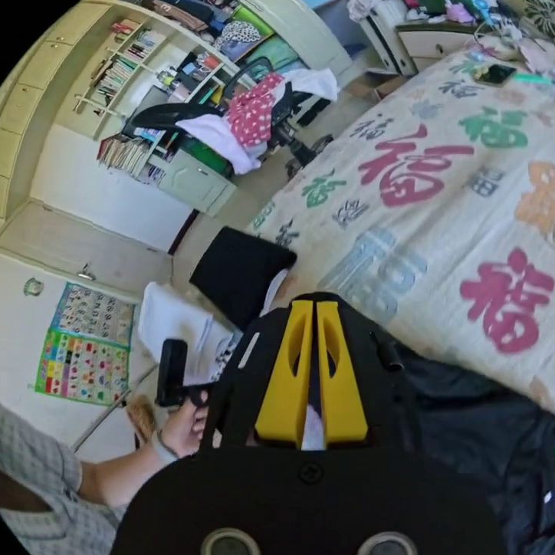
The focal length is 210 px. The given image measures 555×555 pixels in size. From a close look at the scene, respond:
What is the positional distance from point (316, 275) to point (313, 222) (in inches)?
4.62

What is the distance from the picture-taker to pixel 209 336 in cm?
42.9

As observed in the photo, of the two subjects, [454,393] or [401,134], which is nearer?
[454,393]

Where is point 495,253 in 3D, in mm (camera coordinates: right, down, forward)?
(259, -41, 174)

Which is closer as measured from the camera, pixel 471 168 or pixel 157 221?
pixel 471 168

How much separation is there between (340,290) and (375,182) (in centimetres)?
21.1

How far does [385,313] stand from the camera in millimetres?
251

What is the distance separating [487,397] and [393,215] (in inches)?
10.95

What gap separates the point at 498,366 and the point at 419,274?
150 millimetres

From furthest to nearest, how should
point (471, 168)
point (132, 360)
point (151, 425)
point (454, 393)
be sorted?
point (132, 360) → point (151, 425) → point (471, 168) → point (454, 393)

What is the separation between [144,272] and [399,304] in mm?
2484

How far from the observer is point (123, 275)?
73.45 inches

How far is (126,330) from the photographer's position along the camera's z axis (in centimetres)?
149.6

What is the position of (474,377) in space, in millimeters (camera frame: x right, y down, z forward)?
(208, 102, 149)

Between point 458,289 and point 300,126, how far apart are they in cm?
190.2

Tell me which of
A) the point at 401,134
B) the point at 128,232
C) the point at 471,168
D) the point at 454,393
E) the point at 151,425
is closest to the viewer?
the point at 454,393

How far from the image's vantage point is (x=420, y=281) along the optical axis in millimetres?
232

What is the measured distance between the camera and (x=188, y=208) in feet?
7.86

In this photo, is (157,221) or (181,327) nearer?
(181,327)

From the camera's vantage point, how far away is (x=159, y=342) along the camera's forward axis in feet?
1.46

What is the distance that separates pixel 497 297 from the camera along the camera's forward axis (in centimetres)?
16.0

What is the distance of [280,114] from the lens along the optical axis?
2.088 ft

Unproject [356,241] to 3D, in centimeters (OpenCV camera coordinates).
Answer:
(12.2, -5.8, 32.2)
